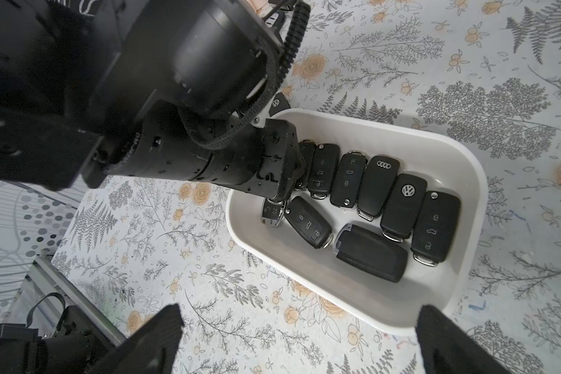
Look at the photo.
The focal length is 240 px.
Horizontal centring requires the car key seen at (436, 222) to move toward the left.
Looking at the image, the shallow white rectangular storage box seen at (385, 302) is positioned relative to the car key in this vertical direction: down.
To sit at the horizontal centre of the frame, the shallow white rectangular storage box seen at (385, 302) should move left.
